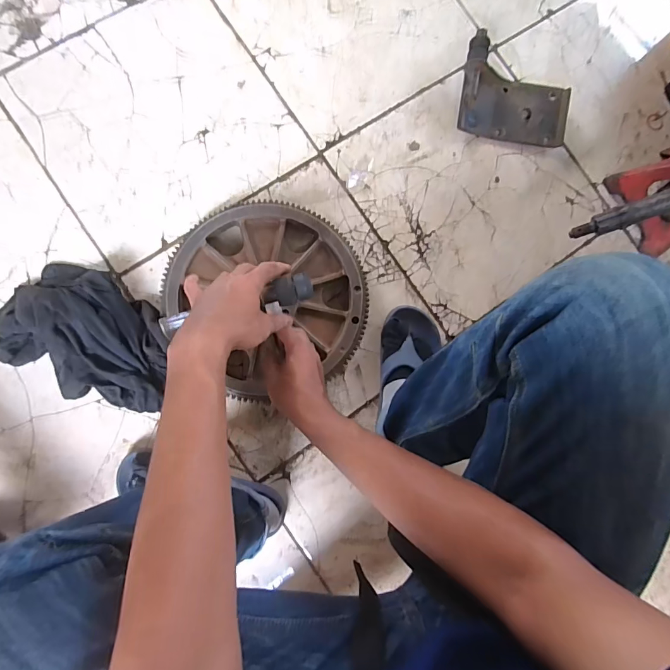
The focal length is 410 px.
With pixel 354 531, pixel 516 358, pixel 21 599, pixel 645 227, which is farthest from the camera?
pixel 645 227

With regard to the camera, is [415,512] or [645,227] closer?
[415,512]

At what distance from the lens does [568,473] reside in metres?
0.293

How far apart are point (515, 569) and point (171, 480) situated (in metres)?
0.243

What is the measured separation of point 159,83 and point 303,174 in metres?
0.291

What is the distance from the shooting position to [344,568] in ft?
2.116

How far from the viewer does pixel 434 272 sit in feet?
2.356

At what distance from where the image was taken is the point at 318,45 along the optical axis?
73.2 centimetres

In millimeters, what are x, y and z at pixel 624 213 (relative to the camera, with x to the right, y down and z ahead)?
(356, -150, 500)

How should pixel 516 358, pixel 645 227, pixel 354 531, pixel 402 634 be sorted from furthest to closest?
pixel 645 227 → pixel 354 531 → pixel 402 634 → pixel 516 358

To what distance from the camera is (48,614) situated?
224 mm

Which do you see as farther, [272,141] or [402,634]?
[272,141]

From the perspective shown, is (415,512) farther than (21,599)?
Yes

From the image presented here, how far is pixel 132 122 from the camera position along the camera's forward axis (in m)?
0.694

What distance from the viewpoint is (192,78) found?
705mm

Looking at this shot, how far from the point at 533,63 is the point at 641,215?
0.463 m

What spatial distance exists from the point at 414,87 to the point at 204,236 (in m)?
0.476

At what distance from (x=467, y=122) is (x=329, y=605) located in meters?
0.755

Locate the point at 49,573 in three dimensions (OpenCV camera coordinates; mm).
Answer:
(-173, 145, 247)

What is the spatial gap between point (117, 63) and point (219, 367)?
2.236ft

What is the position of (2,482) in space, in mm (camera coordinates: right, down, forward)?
(-503, 223, 614)

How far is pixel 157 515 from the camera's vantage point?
0.248 metres

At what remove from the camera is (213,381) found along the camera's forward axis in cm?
31.5
